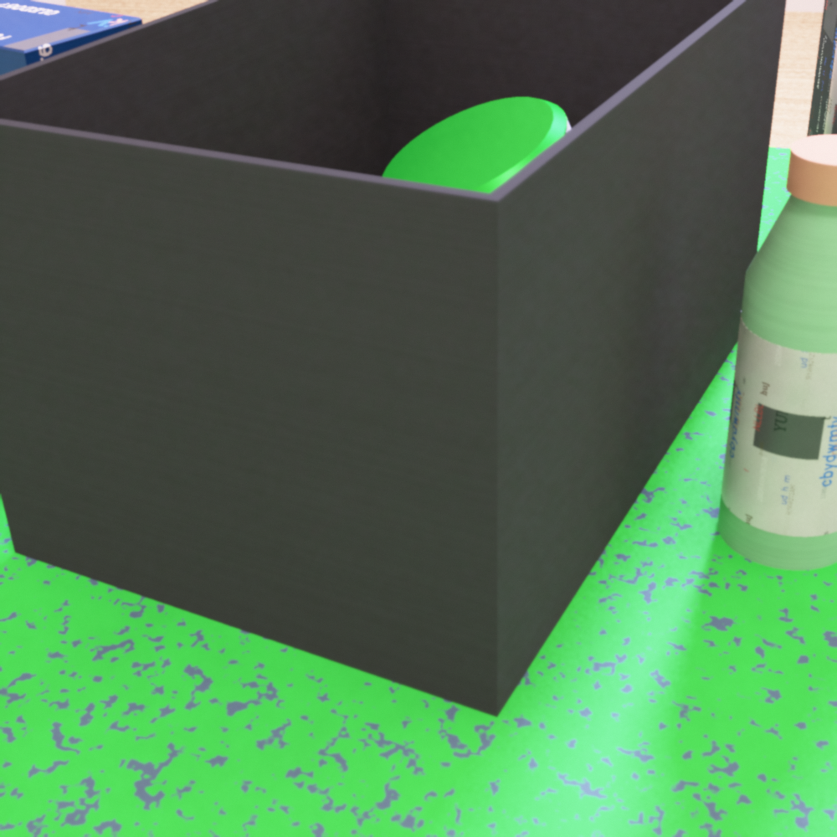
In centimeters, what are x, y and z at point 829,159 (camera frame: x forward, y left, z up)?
(38.5, -12.7, 8.0)

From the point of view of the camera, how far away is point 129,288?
0.375 m

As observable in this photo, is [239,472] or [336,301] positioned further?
[239,472]

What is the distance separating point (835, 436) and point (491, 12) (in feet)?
0.945

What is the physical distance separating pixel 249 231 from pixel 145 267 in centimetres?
4.3

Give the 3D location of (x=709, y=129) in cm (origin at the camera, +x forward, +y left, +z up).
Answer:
(46.6, -10.9, 10.8)

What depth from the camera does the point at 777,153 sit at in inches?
32.54

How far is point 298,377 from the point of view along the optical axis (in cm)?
36.0

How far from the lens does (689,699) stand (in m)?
0.393

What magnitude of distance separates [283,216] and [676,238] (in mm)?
180

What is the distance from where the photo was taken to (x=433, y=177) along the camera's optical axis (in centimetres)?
50.4

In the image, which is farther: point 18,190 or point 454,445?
point 18,190

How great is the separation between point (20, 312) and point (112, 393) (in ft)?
0.132

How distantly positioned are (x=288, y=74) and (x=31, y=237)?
8.21 inches

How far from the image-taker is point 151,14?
511.1 centimetres

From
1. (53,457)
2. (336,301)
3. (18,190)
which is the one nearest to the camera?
(336,301)

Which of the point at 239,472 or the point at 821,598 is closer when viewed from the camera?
the point at 239,472

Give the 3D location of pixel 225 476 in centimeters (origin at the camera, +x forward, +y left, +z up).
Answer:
(39.4, 6.1, -1.8)

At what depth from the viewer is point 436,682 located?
39.4 centimetres

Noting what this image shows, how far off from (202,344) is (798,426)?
0.652 ft

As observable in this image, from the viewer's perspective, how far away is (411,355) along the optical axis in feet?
1.103

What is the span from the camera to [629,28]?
569mm

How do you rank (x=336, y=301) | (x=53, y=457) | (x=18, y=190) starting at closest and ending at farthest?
(x=336, y=301) < (x=18, y=190) < (x=53, y=457)
